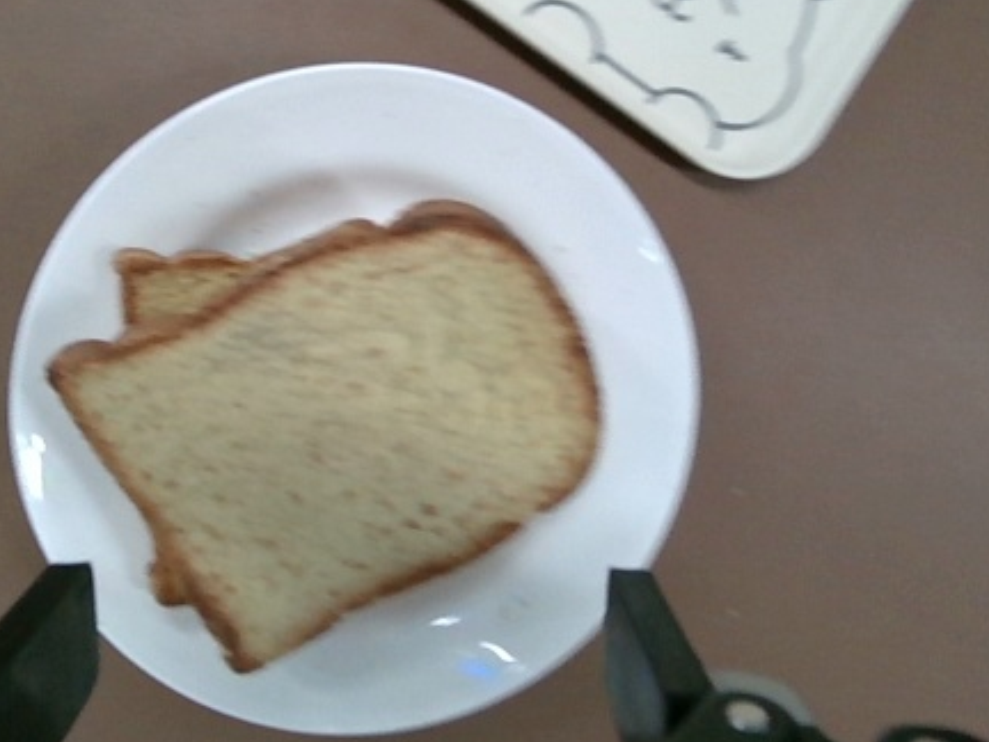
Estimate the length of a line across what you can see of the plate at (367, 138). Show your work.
Real size ≈ 22.9 cm
Edges: (157, 128), (555, 669)
Apparent size = √((555 − 157)² + (669 − 128)²) = 672 px
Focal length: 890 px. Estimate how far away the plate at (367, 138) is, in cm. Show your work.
Distance = focal length × real size ÷ apparent size = 890 × 22.9 ÷ 672 = 30.3 cm
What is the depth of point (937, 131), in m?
0.348
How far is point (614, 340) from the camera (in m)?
0.312
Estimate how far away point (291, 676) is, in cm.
30.4
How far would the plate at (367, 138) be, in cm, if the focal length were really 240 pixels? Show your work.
Distance = focal length × real size ÷ apparent size = 240 × 22.9 ÷ 672 = 8.2 cm
